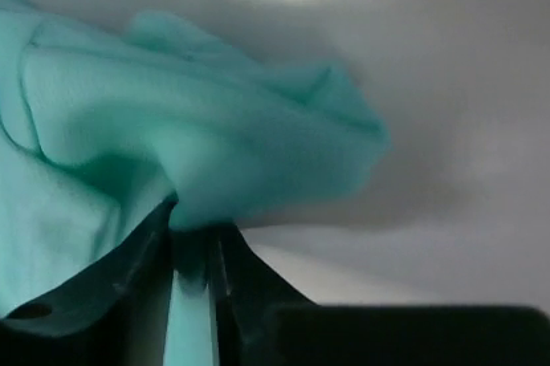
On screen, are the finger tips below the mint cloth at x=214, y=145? yes
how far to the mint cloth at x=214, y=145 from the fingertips 3.1 cm
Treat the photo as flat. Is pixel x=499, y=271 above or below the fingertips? below
